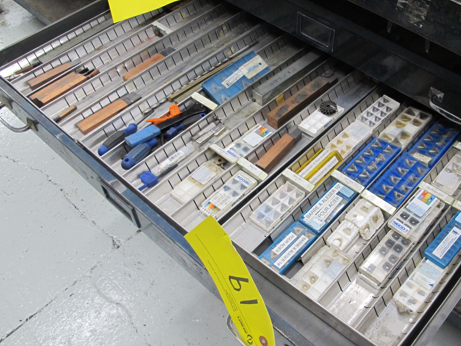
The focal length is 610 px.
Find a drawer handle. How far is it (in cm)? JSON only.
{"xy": [453, 117], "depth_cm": 98.9}
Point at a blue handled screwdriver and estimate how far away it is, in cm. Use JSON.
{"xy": [138, 154], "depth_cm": 102.0}
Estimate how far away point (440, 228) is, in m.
0.972
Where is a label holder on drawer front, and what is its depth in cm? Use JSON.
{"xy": [119, 202], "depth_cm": 97.9}
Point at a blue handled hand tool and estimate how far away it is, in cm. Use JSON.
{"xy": [116, 138], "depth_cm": 103.9}
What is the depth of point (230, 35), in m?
1.254
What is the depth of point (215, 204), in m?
0.975
